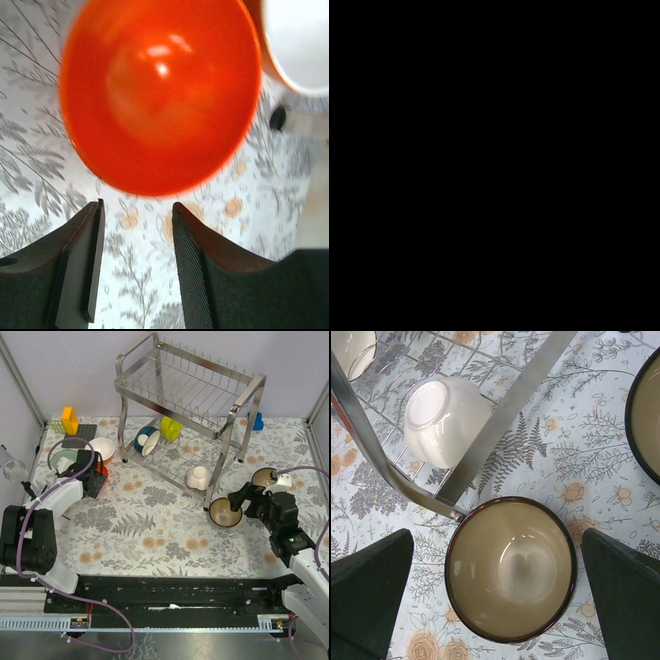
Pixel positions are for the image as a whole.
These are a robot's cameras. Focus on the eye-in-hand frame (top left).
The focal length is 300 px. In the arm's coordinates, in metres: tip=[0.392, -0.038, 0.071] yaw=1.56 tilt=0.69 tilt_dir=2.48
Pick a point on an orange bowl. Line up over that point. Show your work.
Orange bowl: at (156, 90)
Where the gripper would land: (133, 201)
Offset right in the picture ≈ 0.027 m
Offset up in the picture ≈ 0.053 m
Picture right, in the arm's axes = (cos(yaw), sin(yaw)) = (cos(1.56), sin(1.56)) = (0.011, 1.000)
Picture up, in the arm's axes = (-sin(yaw), cos(yaw)) = (-1.000, 0.011)
Move = offset right × picture right + offset up × picture up = 0.027 × (0.011, 1.000) + 0.053 × (-1.000, 0.011) = (-0.053, 0.028) m
Goal = tip + move = (0.392, -0.038) + (-0.053, 0.028) = (0.339, -0.010) m
Distance to move = √((-0.053)² + 0.028²) = 0.060 m
Lined up to begin with (within 0.02 m)? 0.060 ≥ 0.02, so no
